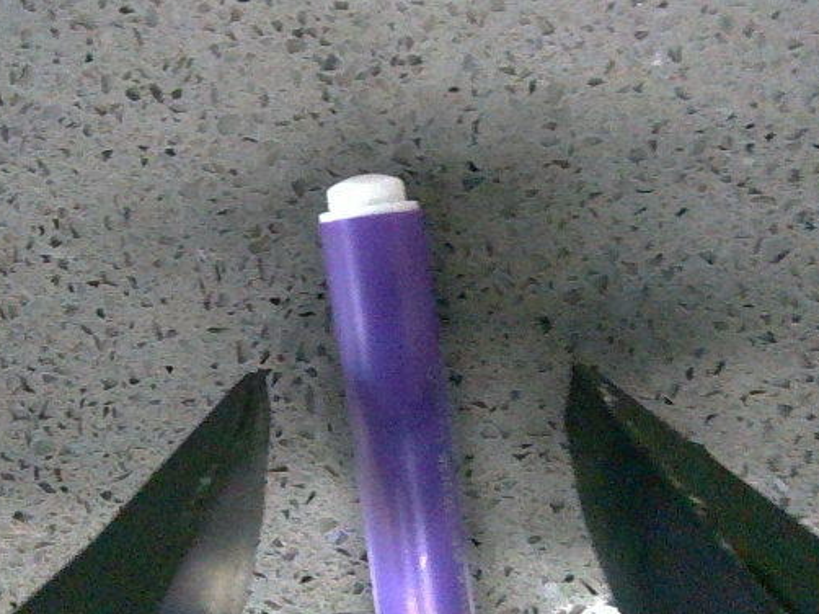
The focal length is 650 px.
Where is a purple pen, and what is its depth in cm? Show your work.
Position in the image: (374, 244)
Endpoints: (349, 417), (448, 403)
Size in pixels = sqrt((448 - 349)^2 + (417 - 403)^2) = 100 px
Real size ≈ 1.5 cm
Depth = focal length * real size / size in pixels = 650 * 1.5 / 100 = 9.8 cm
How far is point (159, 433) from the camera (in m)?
0.111
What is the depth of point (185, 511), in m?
0.068
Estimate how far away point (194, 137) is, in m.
0.108
